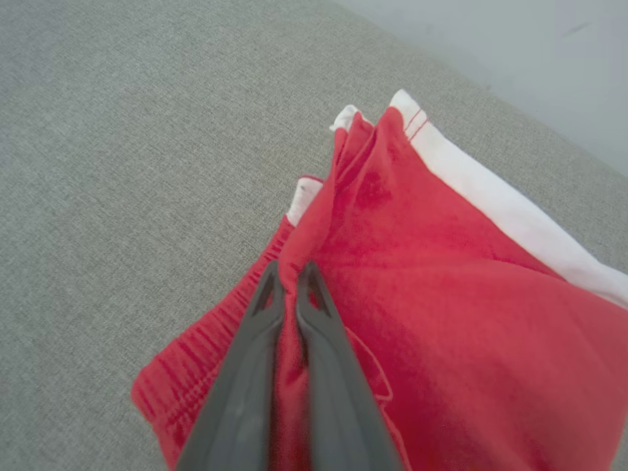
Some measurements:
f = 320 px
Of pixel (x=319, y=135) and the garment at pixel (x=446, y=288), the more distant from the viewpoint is pixel (x=319, y=135).
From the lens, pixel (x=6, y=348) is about 12.9 cm away.
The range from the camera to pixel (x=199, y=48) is 20.5 cm.
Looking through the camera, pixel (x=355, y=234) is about 15.5 cm away.
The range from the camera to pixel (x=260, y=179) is 17.0 cm.
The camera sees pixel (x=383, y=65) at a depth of 22.3 cm.
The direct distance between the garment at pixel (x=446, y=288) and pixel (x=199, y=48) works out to 20.1 cm.
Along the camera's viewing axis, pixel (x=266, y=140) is 18.0 cm out.
